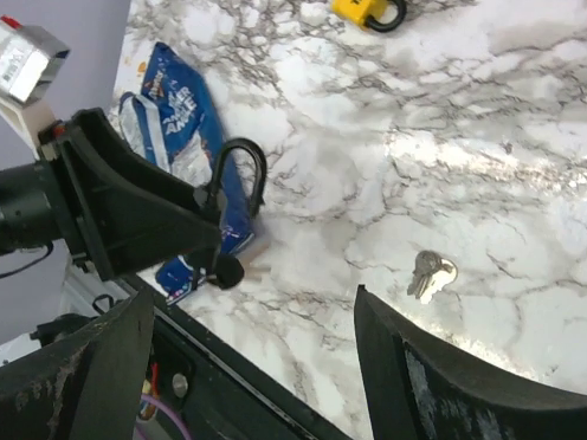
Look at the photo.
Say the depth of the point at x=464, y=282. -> 35.8 centimeters
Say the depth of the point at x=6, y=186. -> 29.6 centimeters
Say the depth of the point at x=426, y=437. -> 7.9 centimeters
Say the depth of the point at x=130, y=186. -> 29.7 centimeters
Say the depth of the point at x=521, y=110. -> 34.2 centimeters
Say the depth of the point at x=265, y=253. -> 49.5 centimeters
